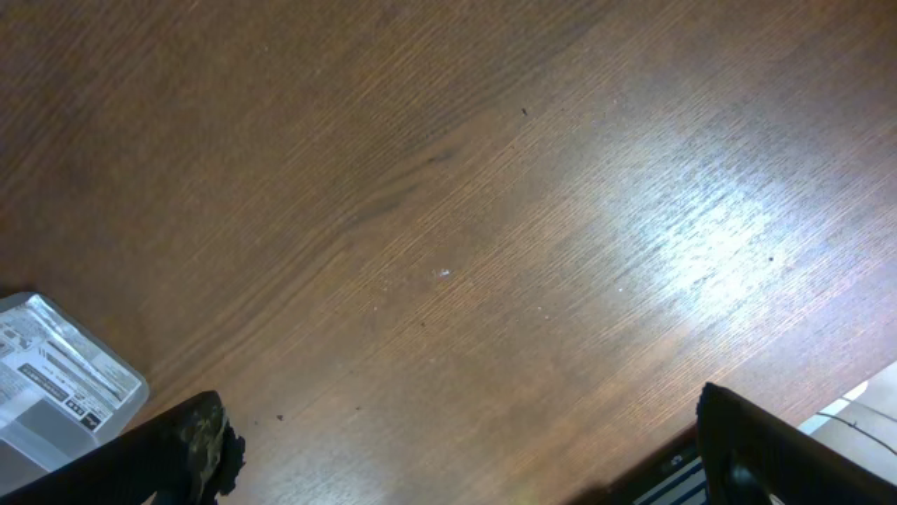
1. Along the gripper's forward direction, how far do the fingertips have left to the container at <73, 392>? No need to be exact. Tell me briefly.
Along the tool axis, the container at <73, 392> sits beyond the tool tip by 6 in.
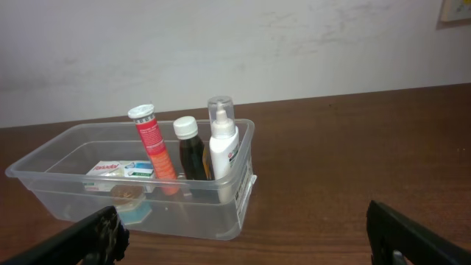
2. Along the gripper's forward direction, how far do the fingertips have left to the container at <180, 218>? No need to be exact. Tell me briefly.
Along the tool axis, the container at <180, 218> sits beyond the tool tip by 5 in.
